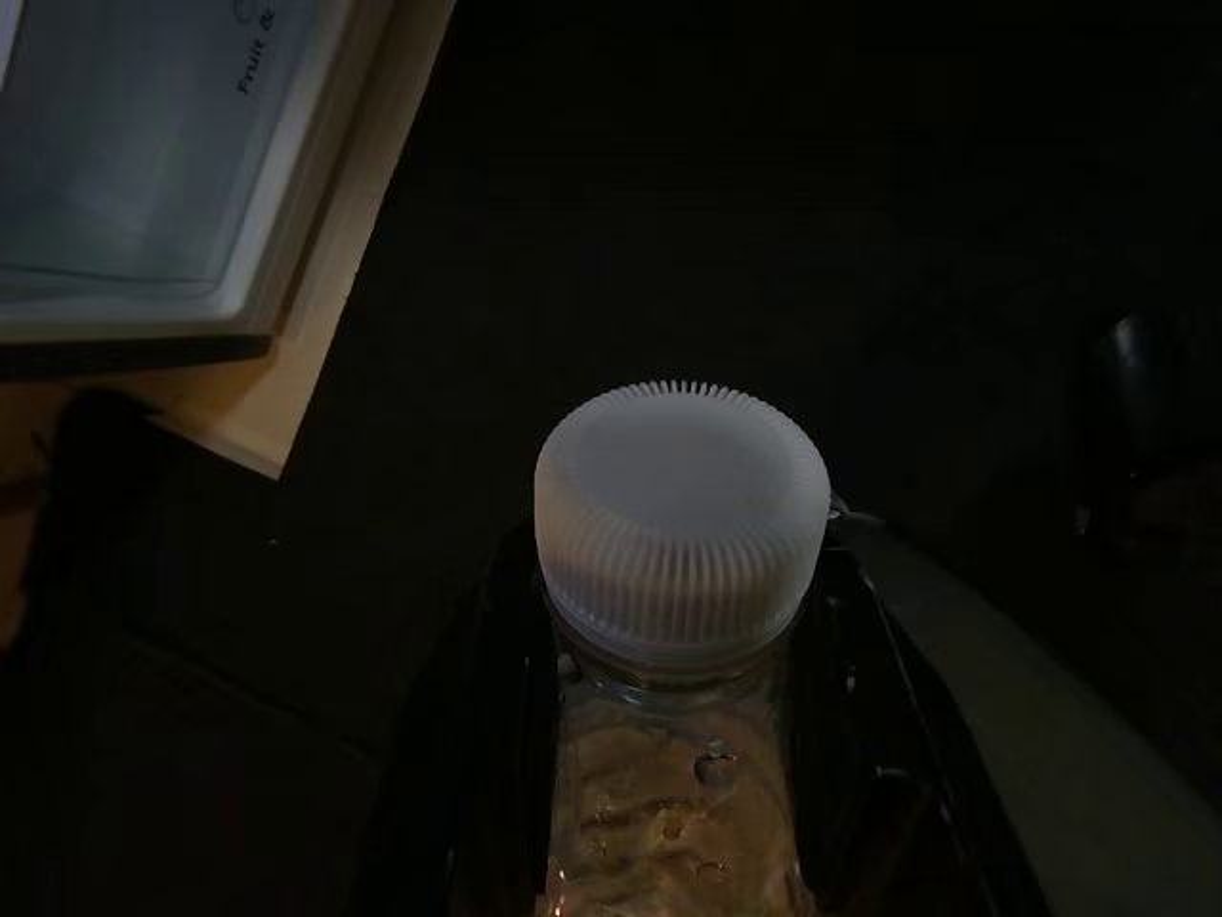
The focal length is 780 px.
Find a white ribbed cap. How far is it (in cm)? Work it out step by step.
Pixel: (680, 491)
Edges: (535, 525), (823, 525)
Apparent span = 823 - 535 = 288 px
Real span ≈ 2.7 cm
Distance from the camera = focal length × real span / apparent span = 780 × 2.7 / 288 = 7.3 cm
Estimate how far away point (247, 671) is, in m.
0.61
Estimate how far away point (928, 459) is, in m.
0.57
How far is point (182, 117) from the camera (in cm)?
44.5
